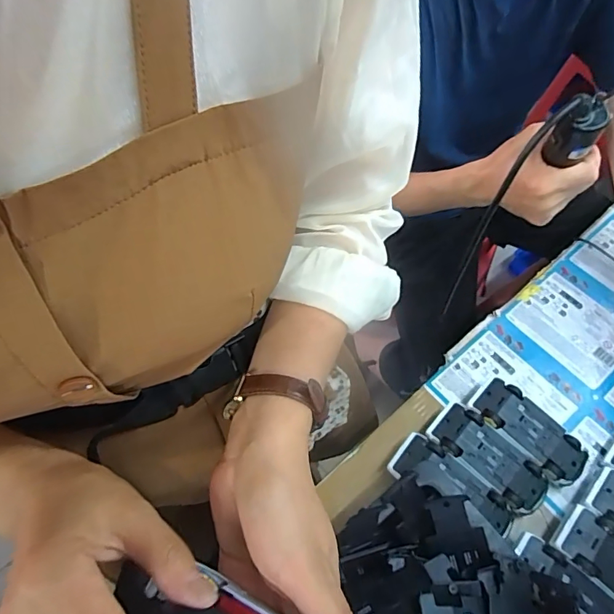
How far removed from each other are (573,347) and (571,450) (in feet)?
0.48

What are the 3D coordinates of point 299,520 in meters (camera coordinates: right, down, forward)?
(-0.004, 0.098, 0.211)

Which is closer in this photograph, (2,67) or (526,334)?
(2,67)

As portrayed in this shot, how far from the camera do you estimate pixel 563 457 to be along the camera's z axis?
485mm

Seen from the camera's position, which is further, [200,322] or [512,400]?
[512,400]

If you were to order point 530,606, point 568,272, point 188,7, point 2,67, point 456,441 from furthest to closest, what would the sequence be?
1. point 568,272
2. point 456,441
3. point 530,606
4. point 188,7
5. point 2,67

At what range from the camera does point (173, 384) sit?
307mm

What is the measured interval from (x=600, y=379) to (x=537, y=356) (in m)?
0.07

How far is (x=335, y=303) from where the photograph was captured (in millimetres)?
303

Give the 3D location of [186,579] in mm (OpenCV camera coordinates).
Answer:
(-53, 119, 201)

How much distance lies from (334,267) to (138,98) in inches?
6.60

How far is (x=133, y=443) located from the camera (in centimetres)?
30.7

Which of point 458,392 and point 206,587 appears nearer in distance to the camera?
point 206,587

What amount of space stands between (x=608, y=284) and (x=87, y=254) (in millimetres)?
670

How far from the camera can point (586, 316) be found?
1.963ft

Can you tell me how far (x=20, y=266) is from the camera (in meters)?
0.16

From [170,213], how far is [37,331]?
6.8cm

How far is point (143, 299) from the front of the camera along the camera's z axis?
191mm

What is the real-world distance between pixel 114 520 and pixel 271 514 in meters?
0.07

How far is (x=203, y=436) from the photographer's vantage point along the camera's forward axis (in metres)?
0.33

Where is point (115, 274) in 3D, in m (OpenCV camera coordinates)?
(-0.075, -0.013, 0.181)

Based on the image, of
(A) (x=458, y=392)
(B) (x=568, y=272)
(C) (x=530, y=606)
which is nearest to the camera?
(C) (x=530, y=606)

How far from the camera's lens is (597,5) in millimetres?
560
